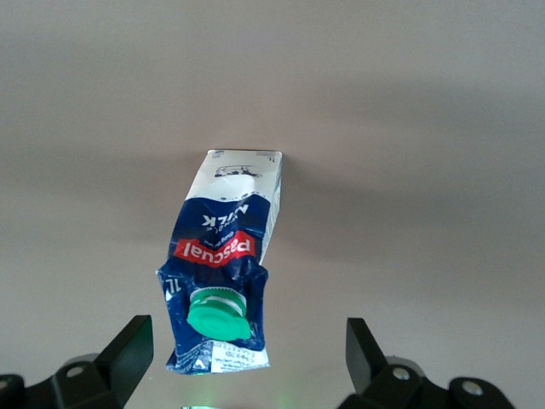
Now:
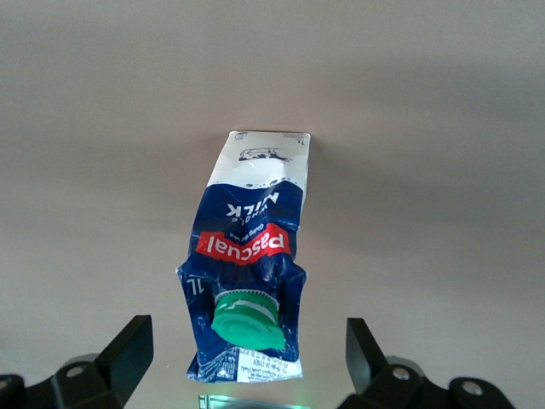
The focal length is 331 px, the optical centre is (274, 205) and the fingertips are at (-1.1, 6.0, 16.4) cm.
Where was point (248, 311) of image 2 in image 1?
[219, 305]
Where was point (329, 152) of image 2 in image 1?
[300, 168]
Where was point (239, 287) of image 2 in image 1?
[211, 285]
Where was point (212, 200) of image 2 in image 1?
[190, 212]
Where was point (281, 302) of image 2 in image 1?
[247, 297]
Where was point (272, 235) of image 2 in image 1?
[240, 241]
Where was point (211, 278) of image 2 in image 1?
[187, 278]
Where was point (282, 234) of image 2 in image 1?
[249, 240]
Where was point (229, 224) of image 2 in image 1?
[204, 232]
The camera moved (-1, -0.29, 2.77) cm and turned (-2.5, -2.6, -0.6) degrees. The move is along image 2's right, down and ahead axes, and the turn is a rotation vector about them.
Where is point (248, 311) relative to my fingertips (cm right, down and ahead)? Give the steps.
Same point in image 1: (219, 305)
Lens distortion: small
With the camera's turn undone = (219, 305) rotated by (2.5, 2.6, 0.6) degrees = (234, 288)
Shift in y = 288 - 311 = -23 px
Pixels from centre = 288 - 205 = 83 px
Depth = (focal length · move down - pixels from centre · move ahead) / shift = (331 · (-0.29) - 83 · 2.77) / (-23) = (-95.99 - 229.91) / (-23) = -325.9 / (-23) = 14.2 cm
Right of the camera = (x - centre x) · depth / focal length = (248 - 274) · 14.2 / 331 = -1.1 cm
Down from the camera = (y - centre y) · depth / focal length = (311 - 205) · 14.2 / 331 = 4.5 cm
Offset = (right, down, depth) - fingertips = (-1.1, 4.5, 14.2) - (-1.1, 6.0, 16.4) = (0.0, -1.5, -2.2) cm
Between the fingers? maybe
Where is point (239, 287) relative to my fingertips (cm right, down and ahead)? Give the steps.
Same point in image 1: (211, 285)
Lens distortion: small
With the camera's turn undone = (211, 285) rotated by (2.5, 2.6, 0.6) degrees = (226, 269)
Shift in y = 269 - 287 = -18 px
Pixels from centre = 269 - 205 = 64 px
Depth = (focal length · move down - pixels from centre · move ahead) / shift = (331 · (-0.29) - 64 · 2.77) / (-18) = (-95.99 - 177.28) / (-18) = -273.27 / (-18) = 15.2 cm
Right of the camera = (x - centre x) · depth / focal length = (239 - 274) · 15.2 / 331 = -1.6 cm
Down from the camera = (y - centre y) · depth / focal length = (287 - 205) · 15.2 / 331 = 3.8 cm
Offset = (right, down, depth) - fingertips = (-1.6, 3.8, 15.2) - (-1.1, 6.0, 16.4) = (-0.5, -2.2, -1.2) cm
Between the fingers? no
